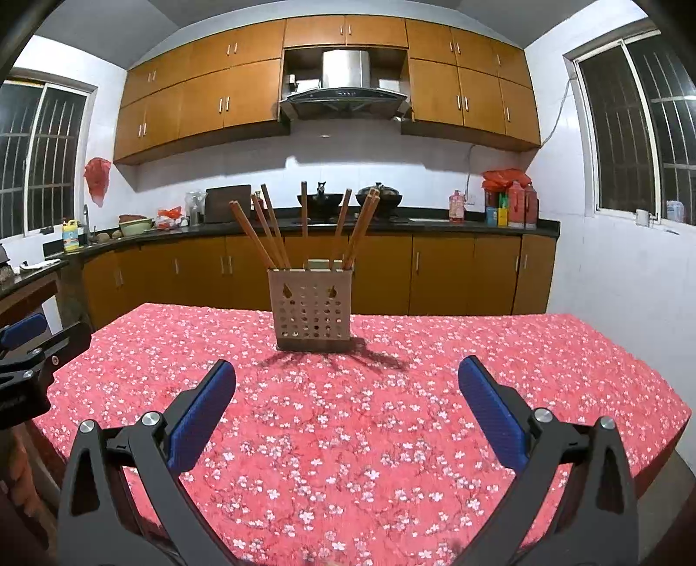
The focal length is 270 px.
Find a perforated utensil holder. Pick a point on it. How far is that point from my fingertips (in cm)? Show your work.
Where the fingertips would meet: at (349, 357), depth ≈ 12.9 cm
Perforated utensil holder: at (310, 303), depth ≈ 41.7 cm
Forward = object depth - fingertip depth = 41.7 - 12.9 = 28.8 cm
Right of the fingertips ≈ -5.9 cm
Down from the fingertips ≈ -0.4 cm
Straight-line distance = √(forward² + right² + down²) = √(28.8² + (-5.9)² + (-0.4)²) = 29.4 cm
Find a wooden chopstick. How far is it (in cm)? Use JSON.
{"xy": [235, 207], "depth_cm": 33.5}
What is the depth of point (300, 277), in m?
0.401
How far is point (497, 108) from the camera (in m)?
1.466
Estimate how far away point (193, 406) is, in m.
0.075
